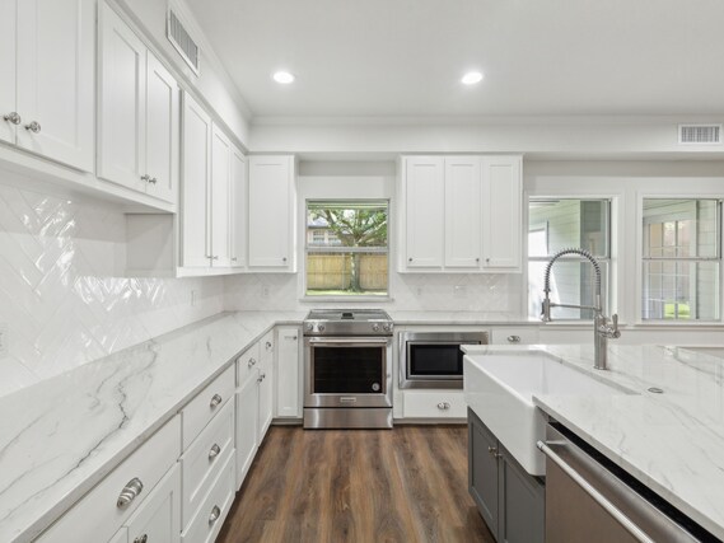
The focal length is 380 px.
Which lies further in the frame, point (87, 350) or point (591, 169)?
point (591, 169)

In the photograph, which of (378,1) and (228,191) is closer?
(378,1)

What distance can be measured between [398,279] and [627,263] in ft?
7.53

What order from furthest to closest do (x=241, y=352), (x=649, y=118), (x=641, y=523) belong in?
(x=649, y=118) > (x=241, y=352) > (x=641, y=523)

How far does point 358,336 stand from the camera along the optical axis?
126 inches

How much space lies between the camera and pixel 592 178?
3923mm

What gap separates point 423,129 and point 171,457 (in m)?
3.22

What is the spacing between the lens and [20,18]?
997mm

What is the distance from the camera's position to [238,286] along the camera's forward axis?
375cm

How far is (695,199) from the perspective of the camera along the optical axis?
3999 millimetres

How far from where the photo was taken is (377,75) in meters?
2.74

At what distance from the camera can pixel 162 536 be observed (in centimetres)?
120

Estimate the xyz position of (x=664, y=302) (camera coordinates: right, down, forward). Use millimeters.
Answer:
(3107, 314, 4050)

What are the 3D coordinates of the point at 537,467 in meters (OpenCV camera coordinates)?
(0.59, 0.66, 1.31)

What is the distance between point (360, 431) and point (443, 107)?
9.33ft

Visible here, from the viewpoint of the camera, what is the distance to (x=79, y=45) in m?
1.24

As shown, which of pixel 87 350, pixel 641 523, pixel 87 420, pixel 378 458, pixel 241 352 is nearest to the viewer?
pixel 641 523

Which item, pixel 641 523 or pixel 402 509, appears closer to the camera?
pixel 641 523

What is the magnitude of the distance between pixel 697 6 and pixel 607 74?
0.70m

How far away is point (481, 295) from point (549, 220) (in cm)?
106

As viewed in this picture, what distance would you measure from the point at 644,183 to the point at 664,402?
11.6ft

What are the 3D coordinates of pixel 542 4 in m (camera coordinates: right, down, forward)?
(0.96, -1.42, 2.06)

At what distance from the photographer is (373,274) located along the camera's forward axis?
399 cm
